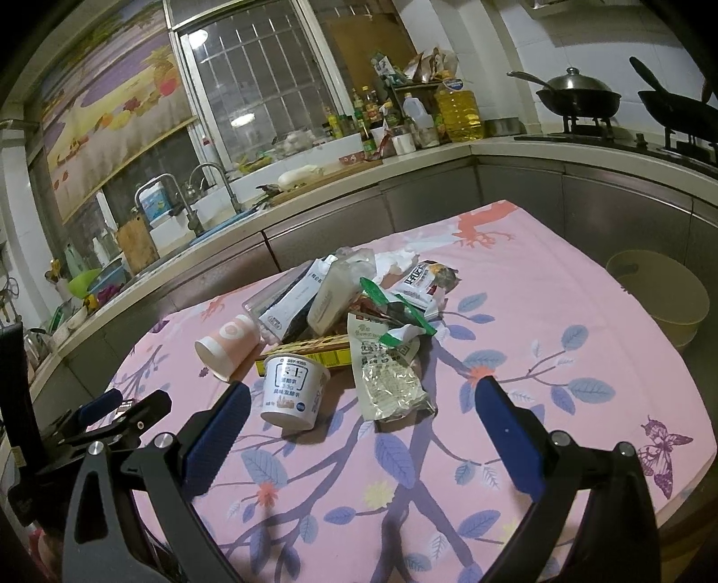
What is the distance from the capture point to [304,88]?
1.106 metres

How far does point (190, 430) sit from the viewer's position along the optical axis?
2.86 inches

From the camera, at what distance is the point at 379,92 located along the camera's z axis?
1042 millimetres

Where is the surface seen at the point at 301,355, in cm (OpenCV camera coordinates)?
(-5.6, 4.4, 25.1)

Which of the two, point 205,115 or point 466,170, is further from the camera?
point 205,115

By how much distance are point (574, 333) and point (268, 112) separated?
61.38 inches

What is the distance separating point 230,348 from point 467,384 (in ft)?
0.963

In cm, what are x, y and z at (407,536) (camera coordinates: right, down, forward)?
(3.3, 16.4, 14.6)

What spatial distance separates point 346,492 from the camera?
191 mm

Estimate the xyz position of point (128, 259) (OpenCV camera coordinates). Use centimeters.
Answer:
(-120.1, -24.9, 103.3)

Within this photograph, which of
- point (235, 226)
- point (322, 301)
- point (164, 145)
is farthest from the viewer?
point (164, 145)

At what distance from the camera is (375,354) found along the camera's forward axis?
0.825 ft

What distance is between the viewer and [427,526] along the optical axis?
0.149m

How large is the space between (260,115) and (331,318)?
139.6 cm

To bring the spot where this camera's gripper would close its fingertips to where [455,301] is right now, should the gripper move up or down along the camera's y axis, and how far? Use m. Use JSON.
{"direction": "up", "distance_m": 0.044}

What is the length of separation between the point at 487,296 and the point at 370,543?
290mm

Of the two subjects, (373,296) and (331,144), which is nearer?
(373,296)

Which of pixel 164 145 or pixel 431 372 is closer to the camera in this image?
pixel 431 372

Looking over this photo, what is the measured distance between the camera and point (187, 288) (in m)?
0.749

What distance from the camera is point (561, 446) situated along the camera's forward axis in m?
0.059

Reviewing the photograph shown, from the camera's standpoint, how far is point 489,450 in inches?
6.99

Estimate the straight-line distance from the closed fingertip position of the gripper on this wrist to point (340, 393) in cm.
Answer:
15.9

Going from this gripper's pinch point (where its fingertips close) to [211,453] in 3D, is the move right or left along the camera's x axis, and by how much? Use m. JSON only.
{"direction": "left", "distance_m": 0.052}

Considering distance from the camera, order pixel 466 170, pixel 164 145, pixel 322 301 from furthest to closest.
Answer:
pixel 164 145 > pixel 466 170 > pixel 322 301

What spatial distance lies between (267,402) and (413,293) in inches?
8.53

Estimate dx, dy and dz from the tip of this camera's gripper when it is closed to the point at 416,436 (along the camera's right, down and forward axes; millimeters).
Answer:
(45, 72, 82)

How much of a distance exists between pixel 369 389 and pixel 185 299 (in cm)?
78.7
